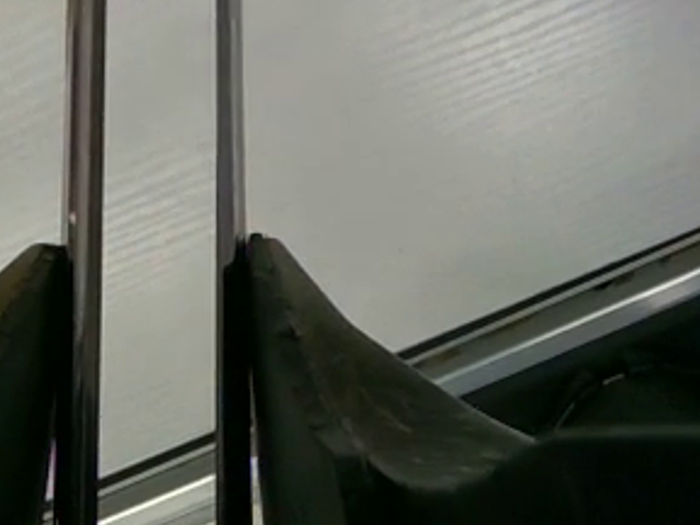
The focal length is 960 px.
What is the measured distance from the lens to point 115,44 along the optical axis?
0.291 m

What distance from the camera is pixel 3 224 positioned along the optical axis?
312 millimetres

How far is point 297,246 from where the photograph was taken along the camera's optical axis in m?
0.323

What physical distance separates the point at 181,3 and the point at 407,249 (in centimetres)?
11.0

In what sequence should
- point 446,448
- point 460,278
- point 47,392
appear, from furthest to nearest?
point 460,278
point 47,392
point 446,448

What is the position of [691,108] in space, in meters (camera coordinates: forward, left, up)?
(0.316, -0.105, 0.049)

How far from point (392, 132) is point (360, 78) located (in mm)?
20

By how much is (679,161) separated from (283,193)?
4.95 inches

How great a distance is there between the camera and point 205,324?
33.3 cm

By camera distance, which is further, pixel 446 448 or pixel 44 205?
pixel 44 205

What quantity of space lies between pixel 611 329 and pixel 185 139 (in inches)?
6.06

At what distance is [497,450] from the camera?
74mm

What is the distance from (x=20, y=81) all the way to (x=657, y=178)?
0.206 metres

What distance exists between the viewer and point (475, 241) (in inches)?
12.90

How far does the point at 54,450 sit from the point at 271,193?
0.192m

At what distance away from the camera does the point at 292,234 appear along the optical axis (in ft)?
1.055

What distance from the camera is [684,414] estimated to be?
12.50 inches

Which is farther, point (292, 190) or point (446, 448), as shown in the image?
point (292, 190)

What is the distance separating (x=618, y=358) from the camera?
0.343 m

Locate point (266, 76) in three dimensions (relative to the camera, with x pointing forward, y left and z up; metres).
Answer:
(0.300, 0.026, 0.059)

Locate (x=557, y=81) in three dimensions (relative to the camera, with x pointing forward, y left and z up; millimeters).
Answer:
(308, -64, 57)

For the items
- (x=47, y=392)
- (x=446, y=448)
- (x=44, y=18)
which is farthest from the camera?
(x=44, y=18)

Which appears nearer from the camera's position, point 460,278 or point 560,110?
point 560,110
